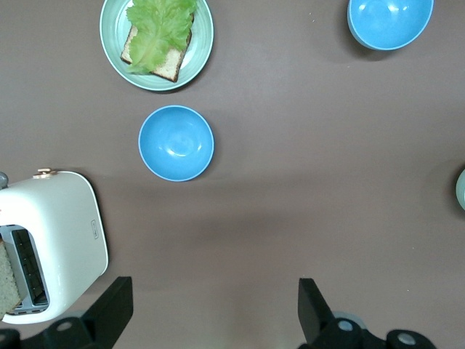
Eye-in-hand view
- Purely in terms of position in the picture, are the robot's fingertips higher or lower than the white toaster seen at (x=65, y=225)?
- Lower.
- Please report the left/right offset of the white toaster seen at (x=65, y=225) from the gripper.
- 0.268 meters to the left.
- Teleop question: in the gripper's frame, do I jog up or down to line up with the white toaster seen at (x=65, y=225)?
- Down.
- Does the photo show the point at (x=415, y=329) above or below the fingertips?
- Below.
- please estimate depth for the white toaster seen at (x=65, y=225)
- 0.460 meters.
